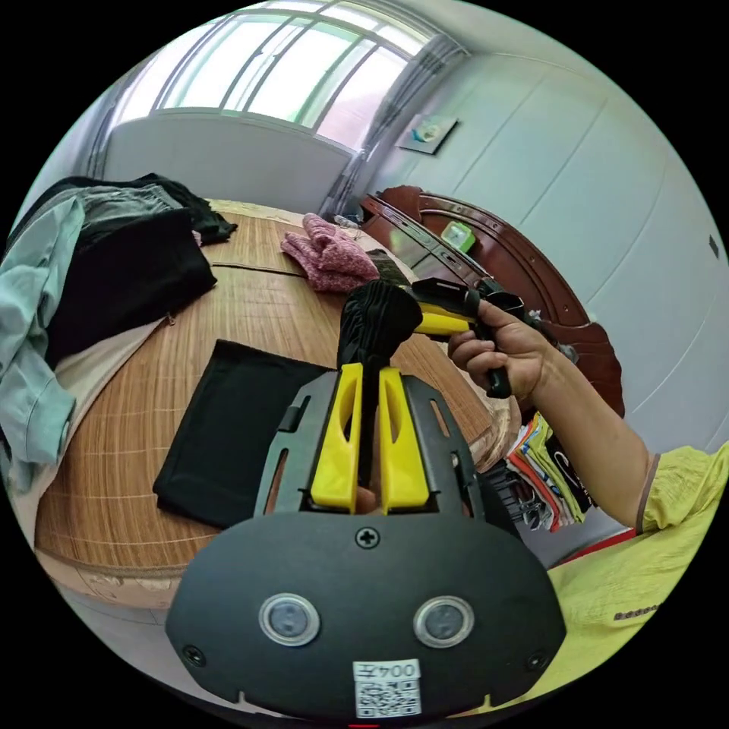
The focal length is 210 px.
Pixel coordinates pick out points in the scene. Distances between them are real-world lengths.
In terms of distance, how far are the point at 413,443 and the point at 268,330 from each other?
1.665ft

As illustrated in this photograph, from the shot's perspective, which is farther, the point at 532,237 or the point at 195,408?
the point at 532,237

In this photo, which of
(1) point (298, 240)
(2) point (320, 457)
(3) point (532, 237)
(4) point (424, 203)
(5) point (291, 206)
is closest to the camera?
(2) point (320, 457)

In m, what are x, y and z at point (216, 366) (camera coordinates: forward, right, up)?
(0.355, -0.298, 0.007)

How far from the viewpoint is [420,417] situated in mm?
87

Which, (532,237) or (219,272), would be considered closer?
(219,272)

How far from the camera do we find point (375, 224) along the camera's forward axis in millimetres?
1480

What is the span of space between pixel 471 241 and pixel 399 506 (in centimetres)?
142.9

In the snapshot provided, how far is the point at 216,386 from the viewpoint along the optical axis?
0.335 meters

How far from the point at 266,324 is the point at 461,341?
46.2cm

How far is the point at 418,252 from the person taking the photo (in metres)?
1.202

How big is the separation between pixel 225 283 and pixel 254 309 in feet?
0.473

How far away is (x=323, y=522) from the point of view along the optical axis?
48 mm

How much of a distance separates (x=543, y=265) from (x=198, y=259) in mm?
1407

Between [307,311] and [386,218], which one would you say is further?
[386,218]

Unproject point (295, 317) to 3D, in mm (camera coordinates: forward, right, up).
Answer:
(570, -207, 149)

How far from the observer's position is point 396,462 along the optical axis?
0.232ft

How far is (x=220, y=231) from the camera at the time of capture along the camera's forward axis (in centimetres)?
61.3

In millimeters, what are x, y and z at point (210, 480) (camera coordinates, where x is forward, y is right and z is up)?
(237, -231, -161)

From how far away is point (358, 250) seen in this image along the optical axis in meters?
0.710

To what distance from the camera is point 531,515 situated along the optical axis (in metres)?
0.554

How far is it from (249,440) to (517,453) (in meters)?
0.816

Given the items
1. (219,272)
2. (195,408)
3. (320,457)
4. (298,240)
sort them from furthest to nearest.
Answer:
(298,240) → (219,272) → (195,408) → (320,457)
